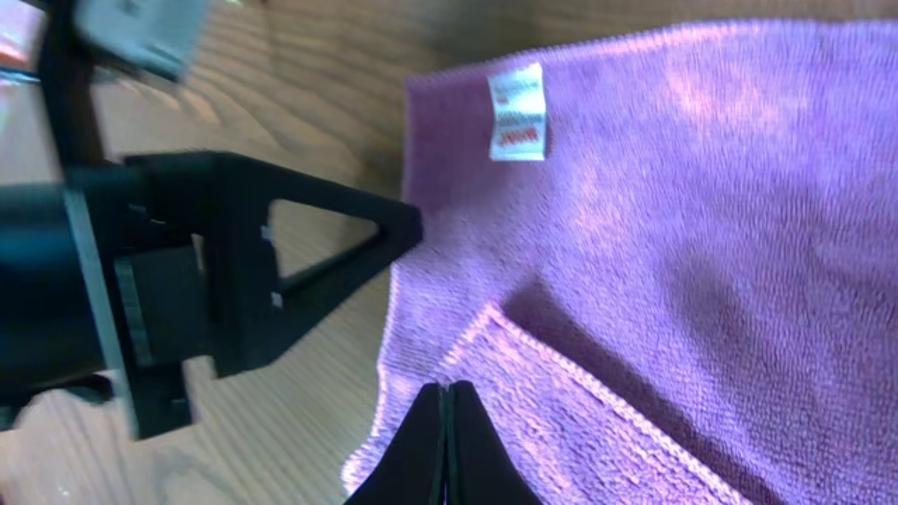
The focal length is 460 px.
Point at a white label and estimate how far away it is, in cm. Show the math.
Location: (515, 86)
Endpoints: (516, 71), (518, 160)
Apparent size = √((518 − 516)² + (160 − 71)²) = 89 px
True size ≈ 3.7 cm
Depth = focal length × true size / apparent size = 460 × 3.7 / 89 = 19.1 cm
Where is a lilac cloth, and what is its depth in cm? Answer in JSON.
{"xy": [681, 250], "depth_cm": 14.4}
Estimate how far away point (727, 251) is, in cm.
13.7
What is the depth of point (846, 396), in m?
0.119
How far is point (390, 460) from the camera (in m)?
0.062
